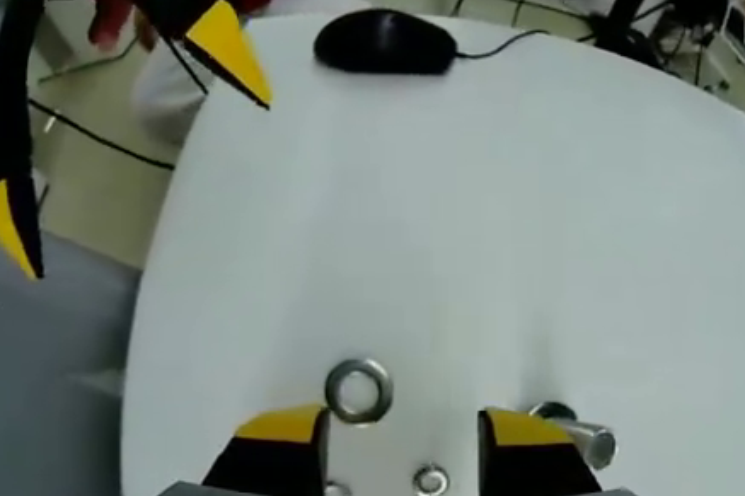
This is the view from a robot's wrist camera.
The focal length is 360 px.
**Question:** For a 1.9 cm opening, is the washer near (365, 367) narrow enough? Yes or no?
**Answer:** no

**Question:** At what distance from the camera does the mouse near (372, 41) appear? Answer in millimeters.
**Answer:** 231 mm

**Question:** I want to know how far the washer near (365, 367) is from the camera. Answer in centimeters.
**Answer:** 18.3 cm

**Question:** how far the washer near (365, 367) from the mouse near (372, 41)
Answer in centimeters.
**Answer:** 22.0 cm

